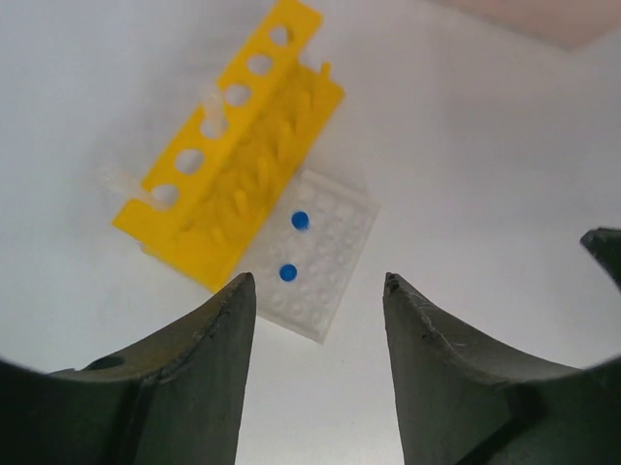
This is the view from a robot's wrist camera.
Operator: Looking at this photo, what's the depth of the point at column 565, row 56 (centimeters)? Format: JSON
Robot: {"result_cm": 46.9}
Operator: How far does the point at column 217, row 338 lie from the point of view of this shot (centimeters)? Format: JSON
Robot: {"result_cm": 9.5}
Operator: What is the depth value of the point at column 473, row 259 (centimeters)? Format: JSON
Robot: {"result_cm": 40.5}
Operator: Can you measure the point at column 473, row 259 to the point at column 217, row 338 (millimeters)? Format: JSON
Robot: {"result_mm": 359}
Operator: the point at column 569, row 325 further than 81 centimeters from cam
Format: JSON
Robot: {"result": false}
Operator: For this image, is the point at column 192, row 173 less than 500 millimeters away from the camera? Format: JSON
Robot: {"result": true}
